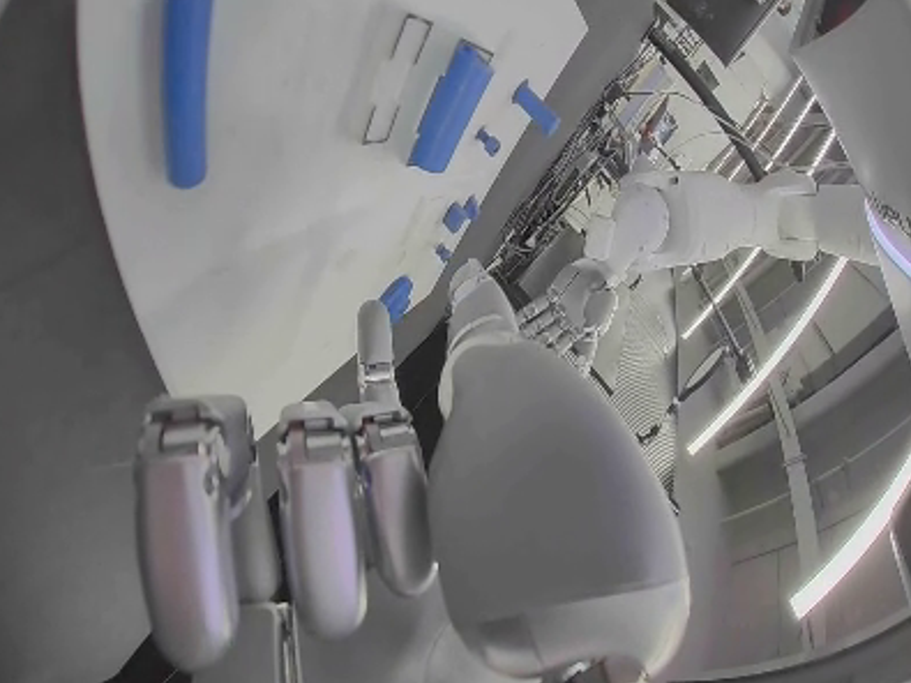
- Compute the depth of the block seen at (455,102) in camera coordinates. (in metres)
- 0.144m
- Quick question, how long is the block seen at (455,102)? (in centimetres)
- 6.4cm
